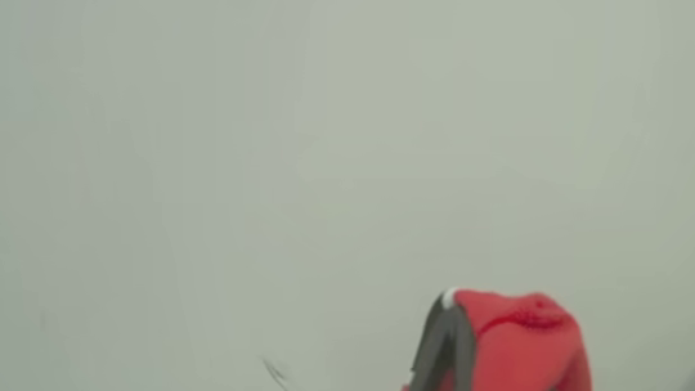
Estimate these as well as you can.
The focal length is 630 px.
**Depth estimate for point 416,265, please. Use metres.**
Roughly 0.591 metres.

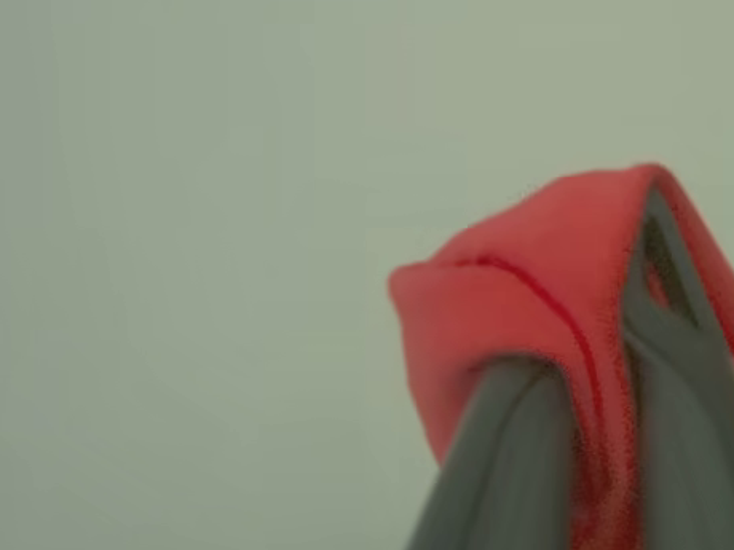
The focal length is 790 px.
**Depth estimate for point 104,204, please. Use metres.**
Roughly 0.306 metres.

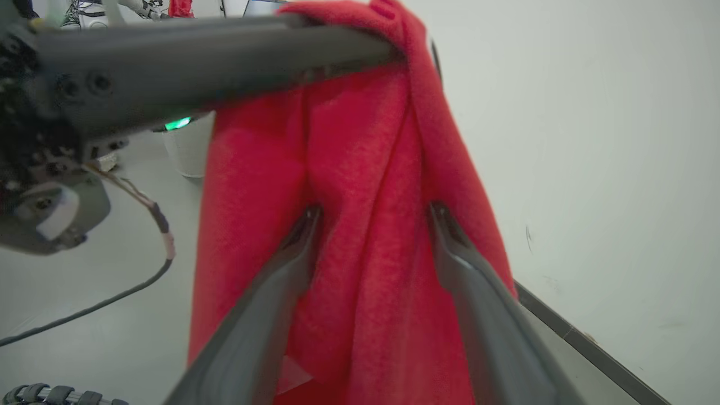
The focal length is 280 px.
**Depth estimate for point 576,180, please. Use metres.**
Roughly 0.475 metres.

